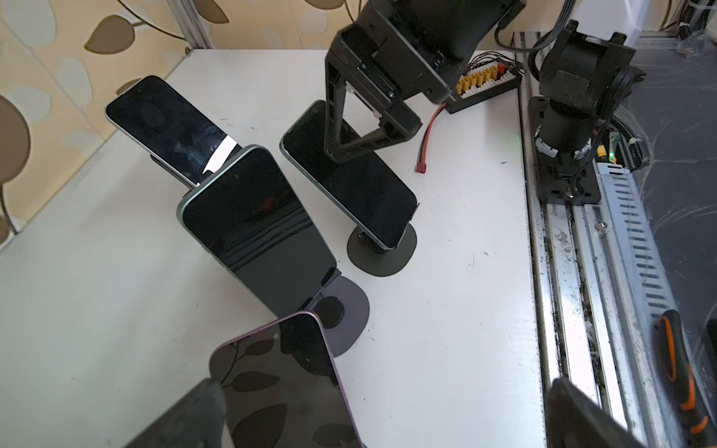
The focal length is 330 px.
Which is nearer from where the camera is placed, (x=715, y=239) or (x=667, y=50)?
(x=715, y=239)

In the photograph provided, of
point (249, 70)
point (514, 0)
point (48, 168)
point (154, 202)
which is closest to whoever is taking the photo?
point (514, 0)

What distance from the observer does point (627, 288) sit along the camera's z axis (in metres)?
0.312

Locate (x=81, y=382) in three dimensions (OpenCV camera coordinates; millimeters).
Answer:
(-283, 152, 368)

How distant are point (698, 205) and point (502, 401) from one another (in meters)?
0.323

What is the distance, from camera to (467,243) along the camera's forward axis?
14.83 inches

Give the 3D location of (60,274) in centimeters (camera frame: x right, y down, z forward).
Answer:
(-37.8, 5.9, 45.5)

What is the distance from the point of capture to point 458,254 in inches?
14.63

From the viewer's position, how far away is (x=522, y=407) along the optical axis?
28.1 cm

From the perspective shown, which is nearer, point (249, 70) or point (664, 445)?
point (664, 445)

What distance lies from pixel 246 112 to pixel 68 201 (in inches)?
11.43

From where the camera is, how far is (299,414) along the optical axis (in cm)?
20.8

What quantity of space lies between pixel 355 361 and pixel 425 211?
0.188m

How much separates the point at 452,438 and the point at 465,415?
0.067 ft

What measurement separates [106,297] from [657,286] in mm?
617

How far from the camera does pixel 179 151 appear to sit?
37.5 cm

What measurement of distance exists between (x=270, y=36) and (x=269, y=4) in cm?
6.9

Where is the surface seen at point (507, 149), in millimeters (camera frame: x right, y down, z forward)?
(215, -100, 445)

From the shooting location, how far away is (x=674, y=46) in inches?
19.93

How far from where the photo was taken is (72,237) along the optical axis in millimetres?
488

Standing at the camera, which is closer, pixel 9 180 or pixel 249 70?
pixel 9 180

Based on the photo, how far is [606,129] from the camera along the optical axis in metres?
0.410

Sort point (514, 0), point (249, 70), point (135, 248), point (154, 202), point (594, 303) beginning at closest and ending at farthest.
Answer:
point (514, 0), point (594, 303), point (135, 248), point (154, 202), point (249, 70)
